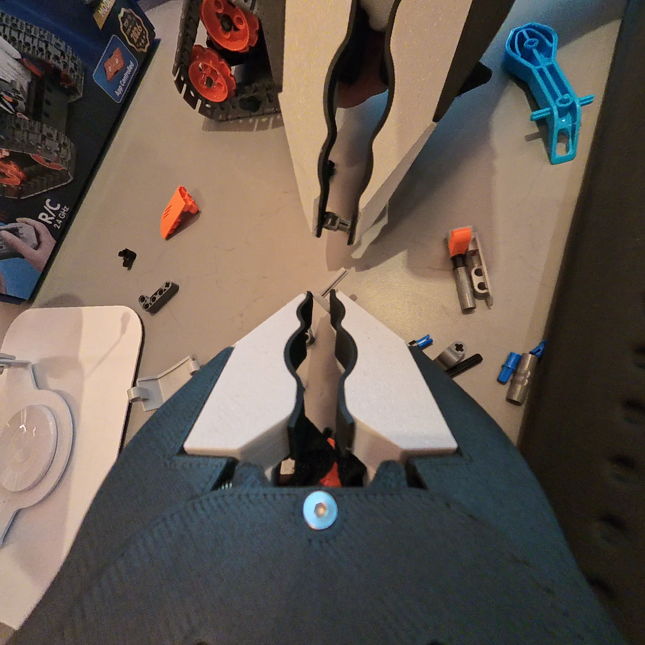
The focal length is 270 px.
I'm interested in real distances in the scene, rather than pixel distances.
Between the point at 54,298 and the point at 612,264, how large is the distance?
1.320 feet

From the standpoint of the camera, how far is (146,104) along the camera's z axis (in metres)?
0.280

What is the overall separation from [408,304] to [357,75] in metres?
0.122

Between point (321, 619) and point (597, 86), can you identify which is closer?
point (321, 619)

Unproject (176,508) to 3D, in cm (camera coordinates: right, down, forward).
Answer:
(-2.7, 3.4, 5.0)

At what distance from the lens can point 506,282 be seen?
148 millimetres

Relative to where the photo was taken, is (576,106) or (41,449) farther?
(41,449)

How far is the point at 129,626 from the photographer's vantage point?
0.037 m

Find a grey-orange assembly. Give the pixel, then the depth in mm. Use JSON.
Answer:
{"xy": [464, 284], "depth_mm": 147}

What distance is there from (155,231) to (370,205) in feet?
0.651

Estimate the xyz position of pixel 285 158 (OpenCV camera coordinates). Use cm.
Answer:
(-2.9, -12.9, 21.2)

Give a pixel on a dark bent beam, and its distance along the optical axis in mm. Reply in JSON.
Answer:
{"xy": [159, 296], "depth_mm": 207}

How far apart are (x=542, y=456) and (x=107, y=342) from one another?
28.9cm

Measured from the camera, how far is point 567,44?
0.548 ft

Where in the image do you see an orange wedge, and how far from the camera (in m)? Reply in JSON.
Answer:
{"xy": [178, 211], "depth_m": 0.213}

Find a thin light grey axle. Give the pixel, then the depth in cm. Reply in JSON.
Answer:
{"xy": [333, 281], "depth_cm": 17.7}

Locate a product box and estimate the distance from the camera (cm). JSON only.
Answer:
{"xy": [42, 139], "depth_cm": 23.8}

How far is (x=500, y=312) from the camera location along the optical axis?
14.5 centimetres

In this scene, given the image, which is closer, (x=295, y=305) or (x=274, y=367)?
(x=274, y=367)

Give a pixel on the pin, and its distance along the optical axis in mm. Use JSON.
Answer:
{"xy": [336, 222], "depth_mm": 146}

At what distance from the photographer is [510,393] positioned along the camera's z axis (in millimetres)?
132

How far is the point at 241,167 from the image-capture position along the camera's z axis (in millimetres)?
223

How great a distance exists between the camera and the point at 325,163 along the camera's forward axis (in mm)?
130
